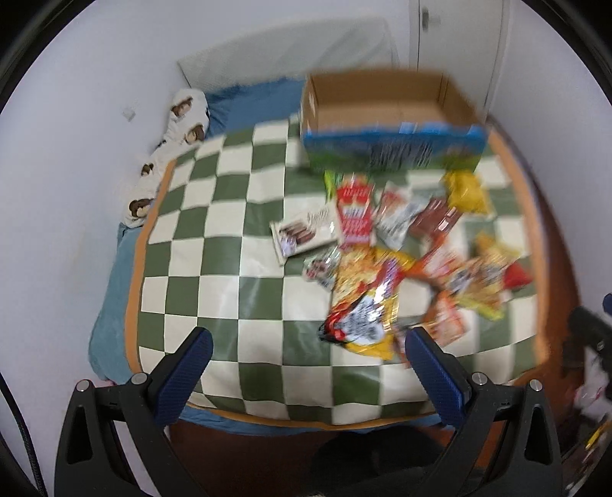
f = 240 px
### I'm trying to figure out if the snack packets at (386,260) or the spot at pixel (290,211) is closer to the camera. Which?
In the comparison between the snack packets at (386,260) and the spot at pixel (290,211), the closer to the camera is the snack packets at (386,260).

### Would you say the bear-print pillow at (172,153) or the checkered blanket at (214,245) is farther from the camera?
Given the bear-print pillow at (172,153) and the checkered blanket at (214,245), the farther one from the lens is the bear-print pillow.

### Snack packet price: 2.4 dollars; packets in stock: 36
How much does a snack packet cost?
A snack packet costs 2.4 dollars.

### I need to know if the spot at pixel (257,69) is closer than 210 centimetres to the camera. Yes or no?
yes

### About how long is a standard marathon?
About 42.2 kilometers

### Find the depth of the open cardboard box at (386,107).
The open cardboard box at (386,107) sits 46.2 centimetres from the camera.

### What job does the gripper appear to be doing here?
Probably packing snacks into a box

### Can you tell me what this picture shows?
A gripper's two jaws reach toward a bed where colorful packets and an open box lie on a checkered cover.

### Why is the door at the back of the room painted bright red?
It isn't red; it's white.

